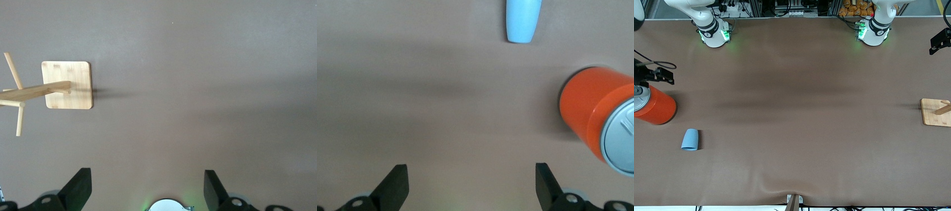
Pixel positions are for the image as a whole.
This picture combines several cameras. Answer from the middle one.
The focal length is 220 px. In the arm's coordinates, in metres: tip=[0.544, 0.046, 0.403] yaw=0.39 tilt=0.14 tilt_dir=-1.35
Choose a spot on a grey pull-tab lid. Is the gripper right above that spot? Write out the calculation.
Grey pull-tab lid: pixel (611, 123)
Where the gripper would land: (484, 70)
Gap right in the image ≈ 0.224 m
Gap up in the image ≈ -0.058 m
Image right, in the arm's axes = (cos(yaw), sin(yaw)) = (cos(0.39), sin(0.39)) = (0.925, 0.380)
Image up, in the arm's axes = (-sin(yaw), cos(yaw)) = (-0.380, 0.925)
Move = gap right × image right + gap up × image up = 0.224 × (0.925, 0.380) + (-0.058) × (-0.380, 0.925) = (0.229, 0.031) m
New position = tip + move = (0.544, 0.046) + (0.229, 0.031) = (0.773, 0.077) m
Length of the move = √(0.229² + 0.031²) = 0.231 m
Lined up (within 0.02 m)? 0.231 ≥ 0.02, so no
